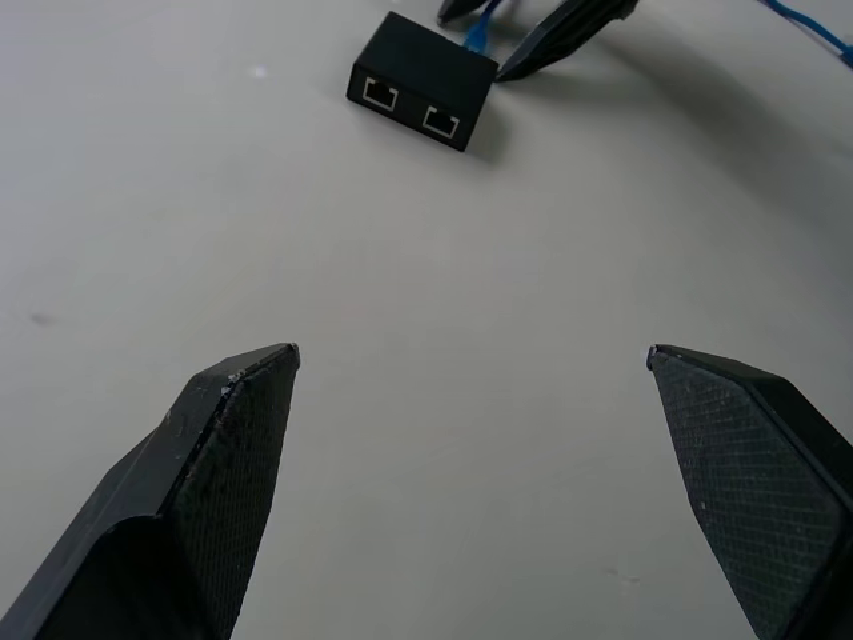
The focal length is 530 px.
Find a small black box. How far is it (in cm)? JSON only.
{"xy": [413, 76], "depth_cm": 20.9}
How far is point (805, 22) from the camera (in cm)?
37.8
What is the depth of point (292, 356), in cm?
9.7
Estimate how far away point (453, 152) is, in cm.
21.5
